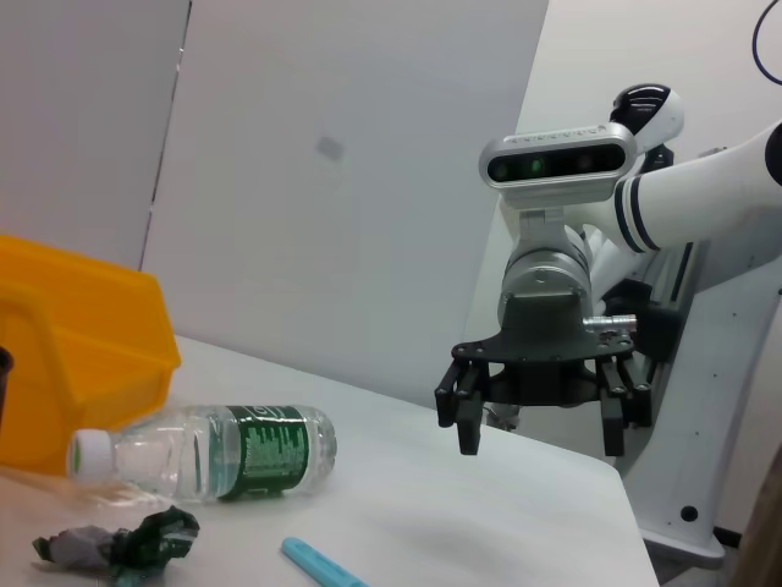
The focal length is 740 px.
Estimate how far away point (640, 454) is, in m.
2.061
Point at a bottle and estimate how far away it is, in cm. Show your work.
Position in the image: (197, 453)
Edges: (69, 453), (335, 453)
Apparent span = 335 - 69 = 266 px
True span ≈ 18.3 cm
Distance from the camera = focal length × true span / apparent span = 740 × 18.3 / 266 = 50.9 cm
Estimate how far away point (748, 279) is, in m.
1.966
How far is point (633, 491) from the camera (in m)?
2.076
